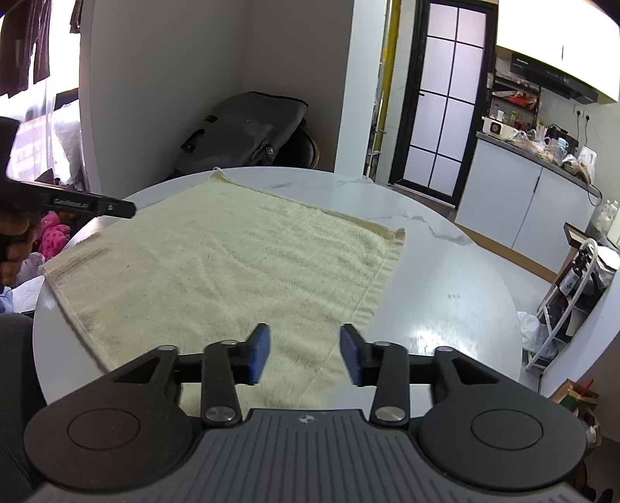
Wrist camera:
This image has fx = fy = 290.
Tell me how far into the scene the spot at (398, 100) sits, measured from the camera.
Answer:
2.1 m
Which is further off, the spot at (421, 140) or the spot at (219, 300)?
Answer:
the spot at (421, 140)
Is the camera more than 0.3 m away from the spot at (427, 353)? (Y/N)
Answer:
N
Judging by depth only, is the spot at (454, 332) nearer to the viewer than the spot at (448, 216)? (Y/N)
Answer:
Y
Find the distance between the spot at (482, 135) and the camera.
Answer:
1.5 m
